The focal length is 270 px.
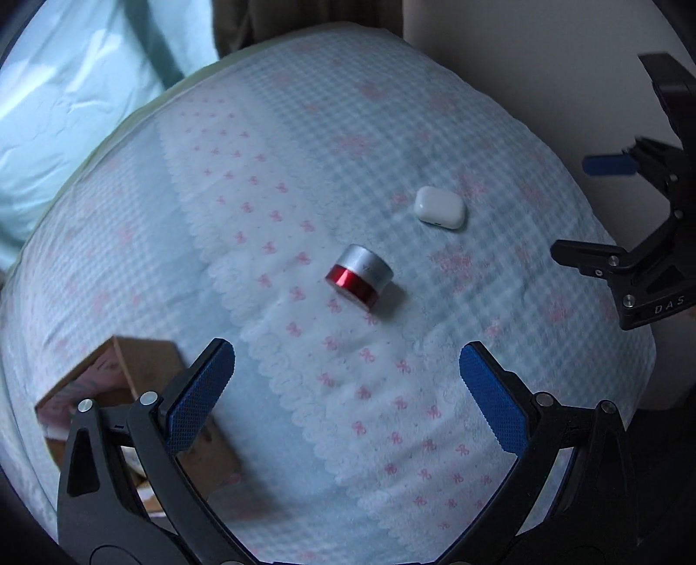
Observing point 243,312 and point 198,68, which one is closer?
point 243,312

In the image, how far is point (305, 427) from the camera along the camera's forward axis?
24.1 centimetres

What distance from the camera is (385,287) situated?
0.257m

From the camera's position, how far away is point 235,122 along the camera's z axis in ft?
1.167

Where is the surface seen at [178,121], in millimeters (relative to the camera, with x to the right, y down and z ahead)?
(-314, -268, 366)

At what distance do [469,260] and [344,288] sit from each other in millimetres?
153

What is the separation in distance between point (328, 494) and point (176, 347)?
0.798ft

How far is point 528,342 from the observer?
0.834 feet

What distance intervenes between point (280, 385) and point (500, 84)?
702 mm

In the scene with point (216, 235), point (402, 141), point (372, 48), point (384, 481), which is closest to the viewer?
point (384, 481)

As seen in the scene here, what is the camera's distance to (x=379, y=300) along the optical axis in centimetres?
28.0

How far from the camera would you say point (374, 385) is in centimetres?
25.4

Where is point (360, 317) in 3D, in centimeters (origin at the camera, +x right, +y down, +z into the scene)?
(1.2, 5.2, 27.6)

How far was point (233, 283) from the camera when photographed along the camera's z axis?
0.936 feet

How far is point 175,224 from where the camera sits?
0.306 meters

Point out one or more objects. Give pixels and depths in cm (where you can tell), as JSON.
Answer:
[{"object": "cardboard box", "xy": [130, 383]}, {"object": "white earbud case", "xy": [440, 207], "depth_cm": 29.1}]

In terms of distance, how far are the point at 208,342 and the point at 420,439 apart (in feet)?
0.834

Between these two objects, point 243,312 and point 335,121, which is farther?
point 335,121
